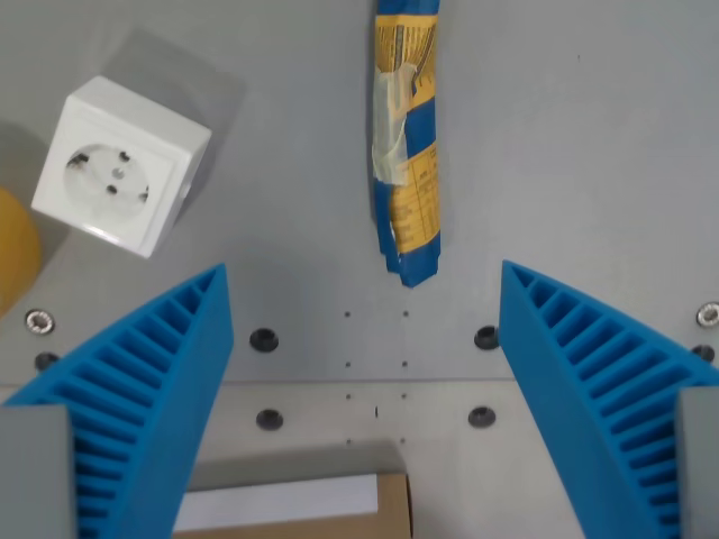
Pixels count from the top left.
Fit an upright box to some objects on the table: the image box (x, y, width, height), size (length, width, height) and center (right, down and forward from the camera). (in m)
1. white power socket: [33, 76, 178, 181]; [0.064, 0.064, 0.051]; [-0.117, -0.053, 0.350] m

